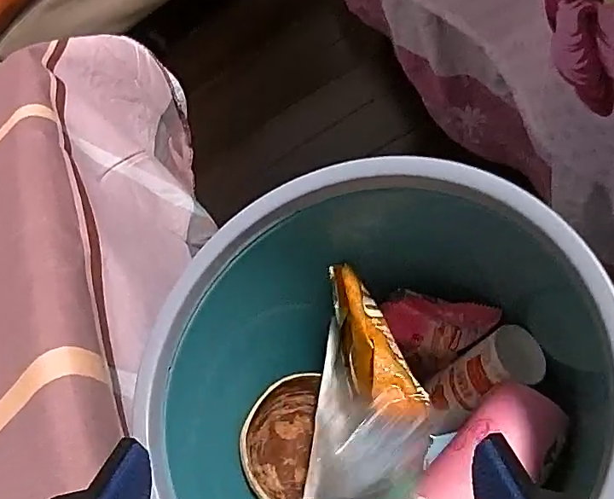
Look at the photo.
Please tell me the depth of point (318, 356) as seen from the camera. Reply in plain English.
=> The distance between the lens and point (318, 356) is 37.1 cm.
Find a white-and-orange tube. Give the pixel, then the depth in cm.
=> (482, 375), 30.3 cm
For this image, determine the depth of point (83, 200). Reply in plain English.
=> Point (83, 200) is at a depth of 31.3 cm.
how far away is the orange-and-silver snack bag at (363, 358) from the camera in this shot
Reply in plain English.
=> The distance from the camera to the orange-and-silver snack bag at (363, 358) is 29.1 cm.
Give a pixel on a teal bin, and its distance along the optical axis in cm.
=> (236, 358), 30.8 cm
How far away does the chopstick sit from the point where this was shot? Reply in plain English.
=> I can't find the chopstick in this picture.
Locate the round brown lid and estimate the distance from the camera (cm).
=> (282, 434), 32.2 cm
